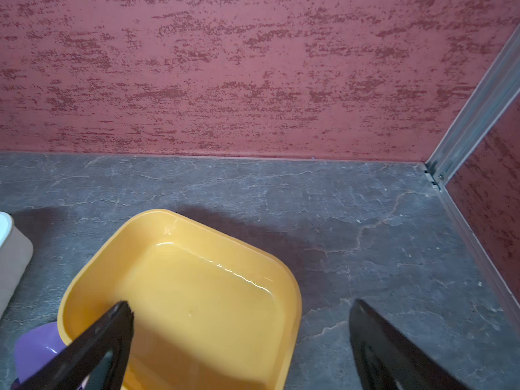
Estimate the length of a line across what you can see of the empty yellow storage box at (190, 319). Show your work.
Physical size ≈ 24.6 cm
Endpoints: (80, 271), (290, 362)
Size in pixels = √((290 − 80)² + (362 − 271)²) = 229 px
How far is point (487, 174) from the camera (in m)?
0.358
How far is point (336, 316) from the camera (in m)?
0.270
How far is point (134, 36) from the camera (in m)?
0.363
